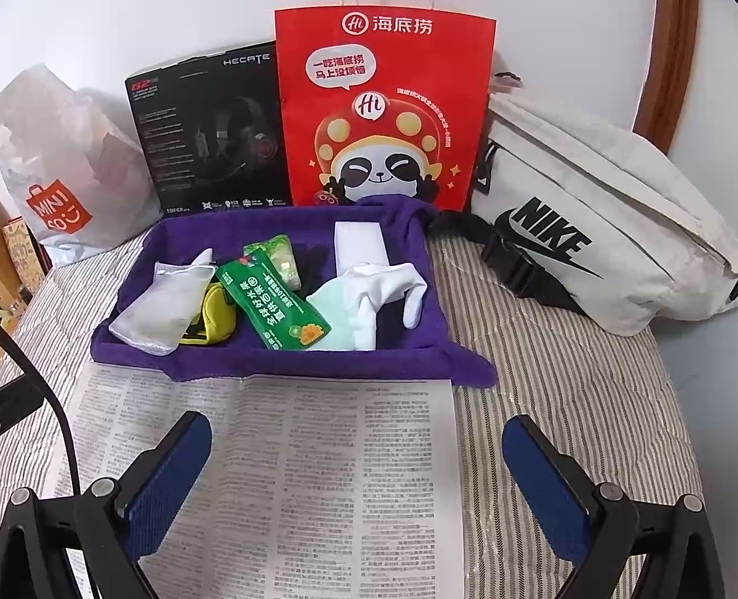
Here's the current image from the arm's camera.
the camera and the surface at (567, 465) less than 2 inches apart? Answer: No
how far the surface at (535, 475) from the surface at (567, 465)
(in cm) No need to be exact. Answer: My estimate is 1 centimeter.
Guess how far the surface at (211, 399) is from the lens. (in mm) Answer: Roughly 267 millimeters from the viewpoint.
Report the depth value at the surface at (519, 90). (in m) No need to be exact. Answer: It's 0.32 meters away.
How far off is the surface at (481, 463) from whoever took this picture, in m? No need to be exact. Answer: Maybe 0.24 meters.
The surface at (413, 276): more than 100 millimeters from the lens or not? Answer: Yes
